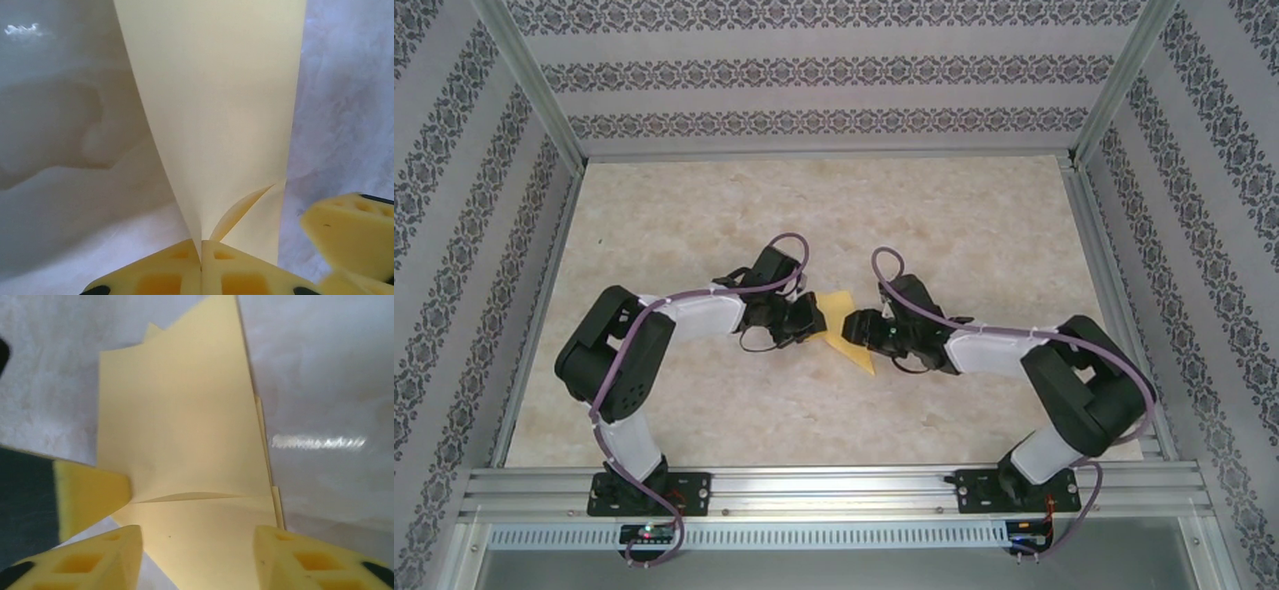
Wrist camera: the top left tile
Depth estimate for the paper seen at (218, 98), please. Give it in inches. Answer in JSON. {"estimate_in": 4.2}
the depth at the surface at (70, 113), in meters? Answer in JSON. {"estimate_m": 0.075}
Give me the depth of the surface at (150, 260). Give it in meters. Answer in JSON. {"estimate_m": 0.076}
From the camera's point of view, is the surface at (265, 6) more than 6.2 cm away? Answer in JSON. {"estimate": true}
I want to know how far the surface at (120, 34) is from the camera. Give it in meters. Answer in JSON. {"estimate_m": 0.075}
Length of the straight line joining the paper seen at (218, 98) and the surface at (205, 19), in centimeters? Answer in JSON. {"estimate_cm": 2.8}
